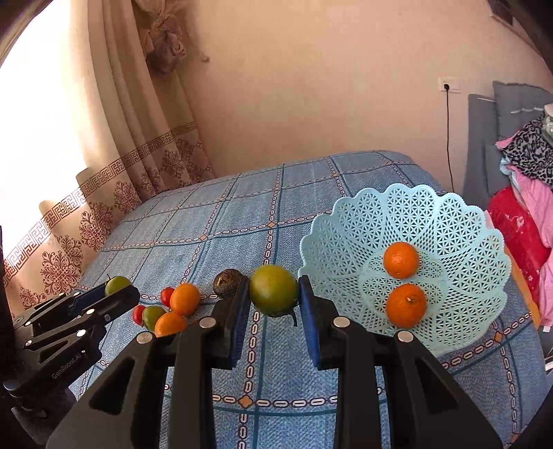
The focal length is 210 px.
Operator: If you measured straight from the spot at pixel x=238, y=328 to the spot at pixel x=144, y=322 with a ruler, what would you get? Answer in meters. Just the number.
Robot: 0.208
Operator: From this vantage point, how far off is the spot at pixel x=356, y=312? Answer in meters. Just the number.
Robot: 0.178
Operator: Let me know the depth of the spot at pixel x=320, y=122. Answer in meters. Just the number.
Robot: 1.023
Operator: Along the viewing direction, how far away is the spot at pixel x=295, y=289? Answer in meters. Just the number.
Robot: 0.110
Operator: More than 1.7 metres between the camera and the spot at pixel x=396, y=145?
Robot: No.
